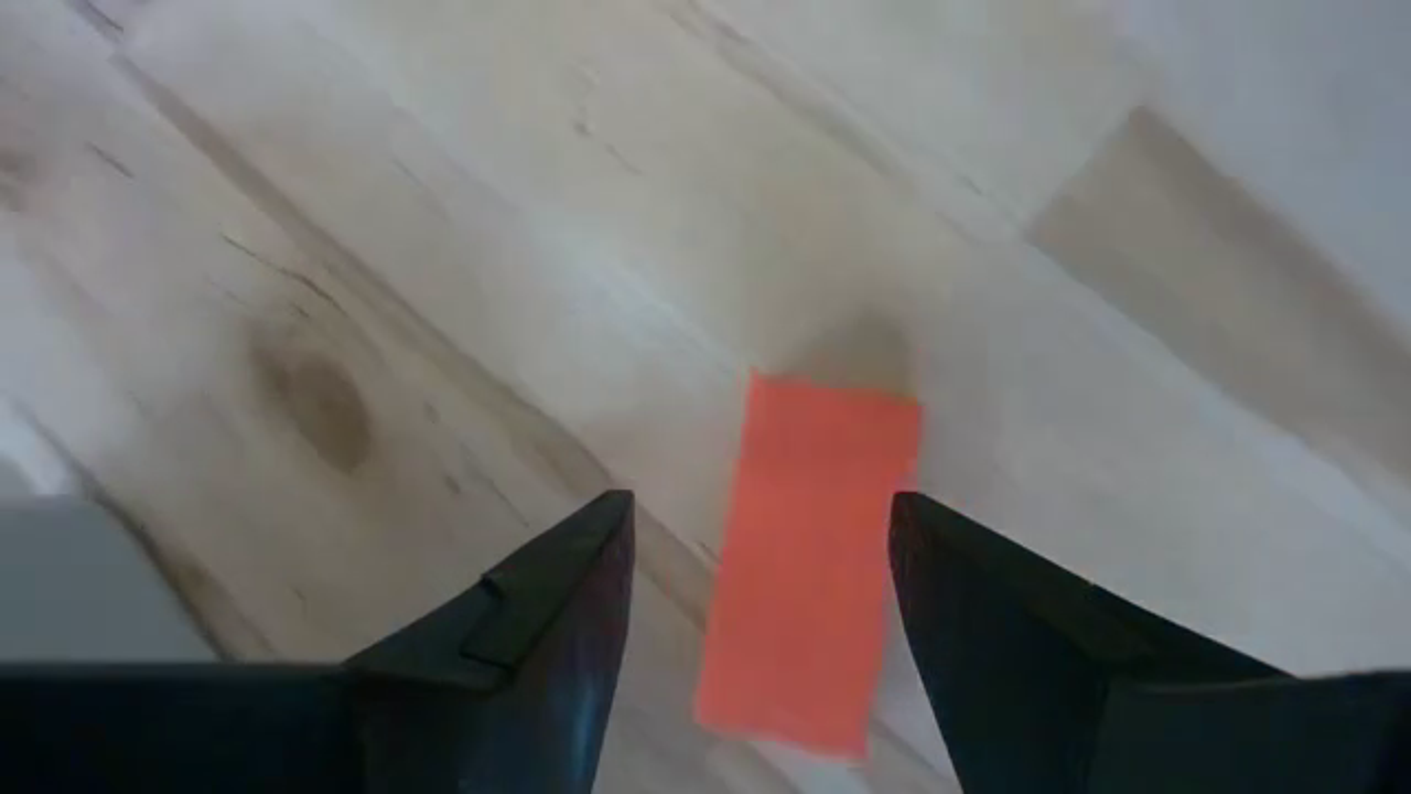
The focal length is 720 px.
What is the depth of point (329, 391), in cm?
15.3
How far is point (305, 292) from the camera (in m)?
0.155
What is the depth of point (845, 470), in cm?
12.0
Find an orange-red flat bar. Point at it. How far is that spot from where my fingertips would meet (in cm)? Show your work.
Where the fingertips would meet: pixel (777, 529), depth ~ 11.0 cm
Orange-red flat bar: pixel (808, 559), depth ~ 11.9 cm
Ahead = object depth - fingertip depth = 11.9 - 11.0 = 0.9 cm
Right of the fingertips ~ 0.6 cm
Down from the fingertips ~ 0.7 cm
Straight-line distance = sqrt(ahead**2 + right**2 + down**2) = sqrt(0.9**2 + 0.6**2 + 0.7**2) = 1.3 cm
